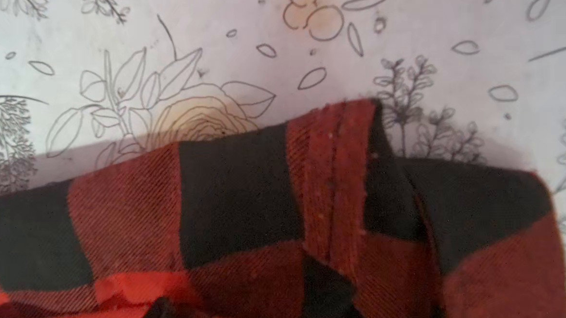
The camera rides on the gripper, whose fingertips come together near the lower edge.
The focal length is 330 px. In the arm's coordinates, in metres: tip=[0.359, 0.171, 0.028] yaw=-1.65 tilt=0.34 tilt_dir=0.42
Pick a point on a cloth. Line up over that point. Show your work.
Cloth: pixel (291, 242)
Going straight down, the gripper lands at: (256, 285)
Offset right in the image ≈ 0.011 m
Offset up in the image ≈ 0.025 m
Image right, in the arm's axes = (cos(yaw), sin(yaw)) = (cos(-1.65), sin(-1.65)) = (-0.079, -0.997)
Image up, in the arm's axes = (-sin(yaw), cos(yaw)) = (0.997, -0.079)
Move = offset right * image right + offset up * image up = 0.011 * (-0.079, -0.997) + 0.025 * (0.997, -0.079) = (0.024, -0.013) m
New position = tip + move = (0.359, 0.171) + (0.024, -0.013) = (0.383, 0.158) m
Length of the move = sqrt(0.024^2 + (-0.013)^2) = 0.027 m
Lined up to begin with (within 0.02 m)? 0.027 >= 0.02, so no
